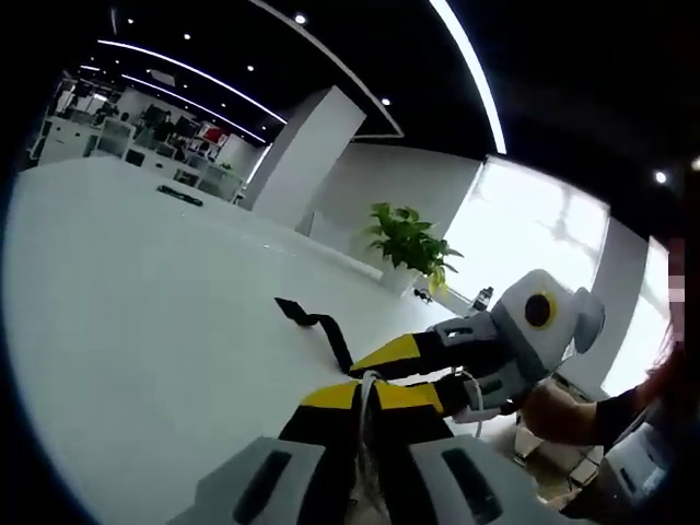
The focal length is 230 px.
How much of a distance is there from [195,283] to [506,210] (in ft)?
8.921

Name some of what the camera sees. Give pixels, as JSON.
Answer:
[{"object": "white earphones", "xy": [363, 385]}, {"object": "white tabletop", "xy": [142, 295]}]

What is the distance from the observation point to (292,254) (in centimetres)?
58.3

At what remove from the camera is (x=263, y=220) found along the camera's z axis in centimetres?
90.4

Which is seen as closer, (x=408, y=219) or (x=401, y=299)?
(x=401, y=299)

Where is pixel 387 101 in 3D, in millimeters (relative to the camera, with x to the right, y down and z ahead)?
(345, -2250, 2300)

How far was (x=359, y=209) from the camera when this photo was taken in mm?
3361

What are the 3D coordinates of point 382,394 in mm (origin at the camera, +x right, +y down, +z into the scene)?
(9, 50, 89)

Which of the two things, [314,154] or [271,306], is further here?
[314,154]

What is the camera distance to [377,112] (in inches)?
111.16

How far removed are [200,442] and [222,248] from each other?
1.053 feet

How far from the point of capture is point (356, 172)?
362.7 cm

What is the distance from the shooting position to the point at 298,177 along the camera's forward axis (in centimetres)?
262.7

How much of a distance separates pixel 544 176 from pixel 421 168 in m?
1.657

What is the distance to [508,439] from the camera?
0.190 metres

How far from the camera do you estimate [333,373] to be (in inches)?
7.48

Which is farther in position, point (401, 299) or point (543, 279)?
point (401, 299)

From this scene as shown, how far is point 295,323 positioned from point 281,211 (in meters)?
2.784
